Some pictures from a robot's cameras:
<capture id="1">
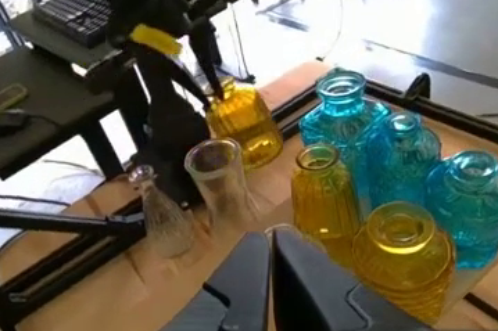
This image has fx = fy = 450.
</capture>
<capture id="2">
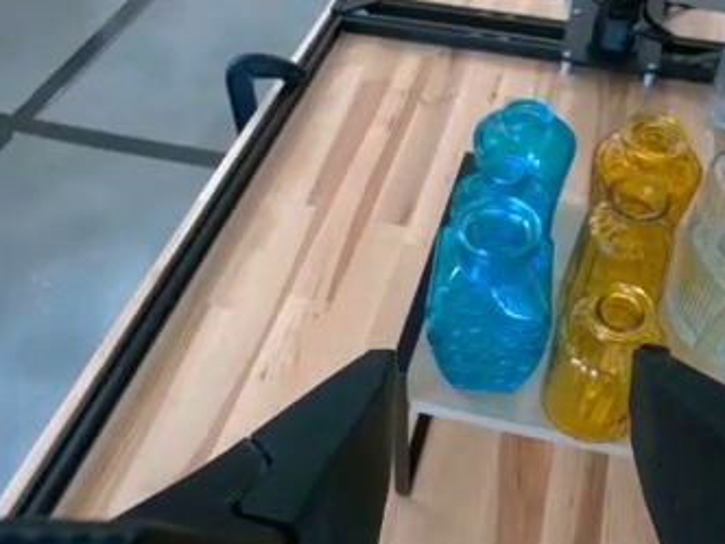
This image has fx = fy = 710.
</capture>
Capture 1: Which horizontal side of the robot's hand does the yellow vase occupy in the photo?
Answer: right
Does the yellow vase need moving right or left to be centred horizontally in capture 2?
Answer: left
